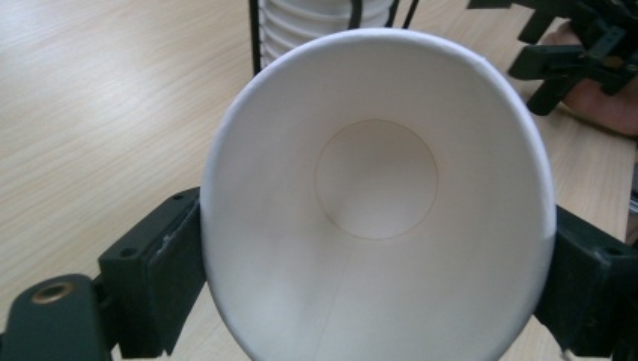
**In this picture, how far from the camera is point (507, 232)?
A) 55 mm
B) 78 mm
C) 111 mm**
B) 78 mm

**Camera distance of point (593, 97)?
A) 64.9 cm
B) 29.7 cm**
B) 29.7 cm

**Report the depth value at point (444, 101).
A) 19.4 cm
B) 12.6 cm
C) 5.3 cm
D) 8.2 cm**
D) 8.2 cm

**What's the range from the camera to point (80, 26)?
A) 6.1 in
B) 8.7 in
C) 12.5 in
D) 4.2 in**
C) 12.5 in

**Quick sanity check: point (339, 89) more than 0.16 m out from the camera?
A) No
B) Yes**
A) No

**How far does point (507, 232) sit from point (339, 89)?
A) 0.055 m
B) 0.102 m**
A) 0.055 m

